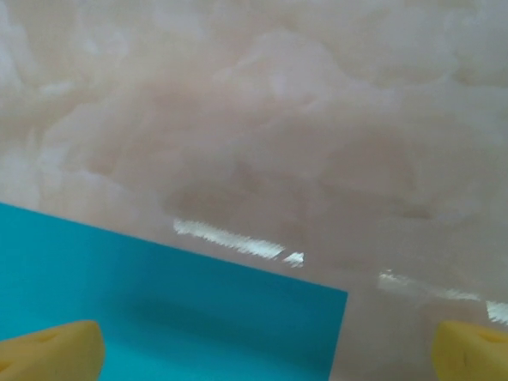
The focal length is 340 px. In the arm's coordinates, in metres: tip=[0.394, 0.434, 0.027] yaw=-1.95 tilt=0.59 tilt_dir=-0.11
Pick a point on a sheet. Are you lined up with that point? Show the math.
Sheet: at (163, 335)
Going straight down, the gripper lands at: (276, 324)
Gap right in the picture ≈ -0.039 m
Gap up in the picture ≈ -0.005 m
Picture right, in the arm's axes = (cos(yaw), sin(yaw)) = (cos(-1.95), sin(-1.95)) = (-0.370, -0.929)
Picture up, in the arm's axes = (-sin(yaw), cos(yaw)) = (0.929, -0.370)
Move = gap right × picture right + gap up × picture up = -0.039 × (-0.370, -0.929) + (-0.005) × (0.929, -0.370) = (0.010, 0.038) m
New position = tip + move = (0.394, 0.434) + (0.010, 0.038) = (0.404, 0.472) m
Length of the move = √(0.010² + 0.038²) = 0.039 m
Lined up (within 0.02 m)? 0.039 ≥ 0.02, so no
